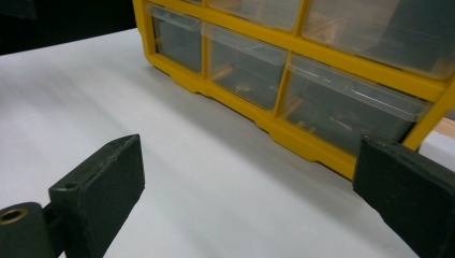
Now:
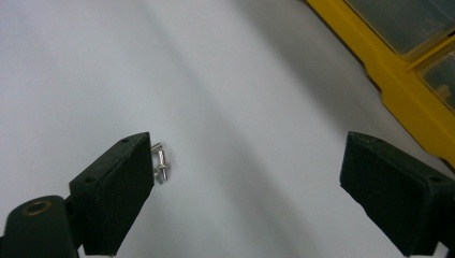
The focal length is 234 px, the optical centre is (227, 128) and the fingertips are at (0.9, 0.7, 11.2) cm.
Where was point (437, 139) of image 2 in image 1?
[308, 150]
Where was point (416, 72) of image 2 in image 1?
[280, 117]
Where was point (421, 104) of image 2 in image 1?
[290, 133]
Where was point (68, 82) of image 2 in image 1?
[55, 166]
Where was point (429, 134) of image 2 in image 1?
[304, 149]
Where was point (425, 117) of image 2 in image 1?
[296, 139]
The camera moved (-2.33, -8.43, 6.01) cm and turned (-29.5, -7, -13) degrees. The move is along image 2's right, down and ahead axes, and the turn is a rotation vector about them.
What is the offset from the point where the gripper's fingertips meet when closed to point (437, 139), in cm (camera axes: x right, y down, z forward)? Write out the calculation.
Match in image 1: (308, 150)
Lens distortion: small
Corrected for the turn = (308, 150) rotated by (29.5, 7, 13) degrees = (356, 47)
Shift in y = 47 - 139 = -92 px
Pixels from centre = 47 - 128 = -81 px
Depth = (focal length × move down - pixels from centre × move ahead) / shift = (234 × (-8.43) - (-81) × 6.01) / (-92) = (-1972.62 - (-486.81)) / (-92) = -1485.81 / (-92) = 16.2 cm
Right of the camera ≈ 14.7 cm
Down from the camera ≈ 0.7 cm
Offset = (right, down, depth) - fingertips = (14.7, 0.7, 16.2) - (0.9, 0.7, 11.2) = (13.8, 0.0, 5.0) cm
If I closed now, would that point be between the fingertips? no
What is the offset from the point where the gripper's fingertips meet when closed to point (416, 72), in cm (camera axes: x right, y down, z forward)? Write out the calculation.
Match in image 1: (280, 117)
Lens distortion: small
Corrected for the turn = (280, 117) rotated by (29.5, 7, 13) degrees = (340, -1)
Shift in x = 340 - 416 = -76 px
Pixels from centre = 340 - 227 = 113 px
Depth = (focal length × move right - pixels from centre × move ahead) / shift = (234 × (-2.33) - 113 × 6.01) / (-76) = (-545.22 - 679.13) / (-76) = -1224.35 / (-76) = 16.1 cm
Right of the camera ≈ 13.2 cm
Down from the camera ≈ -3.9 cm
Offset = (right, down, depth) - fingertips = (13.2, -3.9, 16.1) - (0.9, 0.7, 11.2) = (12.3, -4.6, 4.9) cm
If I closed now, would that point be between the fingertips? no
